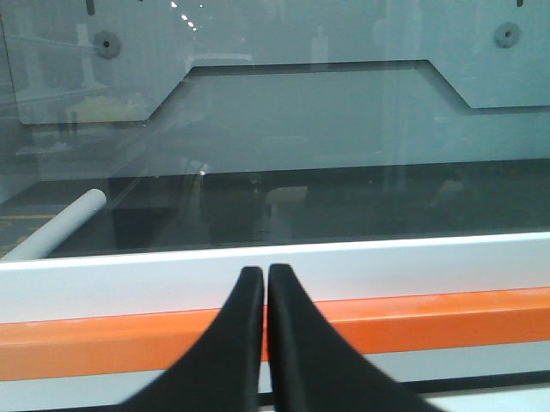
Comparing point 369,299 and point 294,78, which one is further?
point 294,78

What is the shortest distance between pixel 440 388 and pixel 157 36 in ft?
2.555

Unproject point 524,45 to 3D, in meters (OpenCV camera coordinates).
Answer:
(0.550, -0.307, 0.890)

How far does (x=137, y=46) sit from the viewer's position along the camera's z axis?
2.756 ft

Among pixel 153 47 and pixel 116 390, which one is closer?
pixel 116 390

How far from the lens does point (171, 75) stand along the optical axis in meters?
0.862

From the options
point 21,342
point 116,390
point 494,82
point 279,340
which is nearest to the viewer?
point 279,340

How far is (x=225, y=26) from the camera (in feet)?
2.757

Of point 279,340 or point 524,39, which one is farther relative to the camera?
point 524,39

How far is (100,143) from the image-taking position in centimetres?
91.0

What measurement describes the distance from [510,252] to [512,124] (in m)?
0.817

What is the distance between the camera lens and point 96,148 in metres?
0.912

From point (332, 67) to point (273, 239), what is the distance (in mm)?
468

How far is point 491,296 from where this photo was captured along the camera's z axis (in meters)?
0.264

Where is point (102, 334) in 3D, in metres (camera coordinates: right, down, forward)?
(-0.091, 0.081, 0.239)

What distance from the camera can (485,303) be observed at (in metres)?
0.257

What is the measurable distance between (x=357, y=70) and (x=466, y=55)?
23.1 cm

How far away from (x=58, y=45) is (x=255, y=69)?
39.1cm

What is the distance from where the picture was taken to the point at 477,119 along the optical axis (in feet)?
3.084

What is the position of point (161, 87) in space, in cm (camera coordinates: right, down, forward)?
(-21.2, -21.3, 86.8)

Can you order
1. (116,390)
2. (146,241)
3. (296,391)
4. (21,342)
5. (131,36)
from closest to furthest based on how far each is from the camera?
(296,391) < (21,342) < (116,390) < (146,241) < (131,36)

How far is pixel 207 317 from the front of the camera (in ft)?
0.820

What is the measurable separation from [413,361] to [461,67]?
794 millimetres
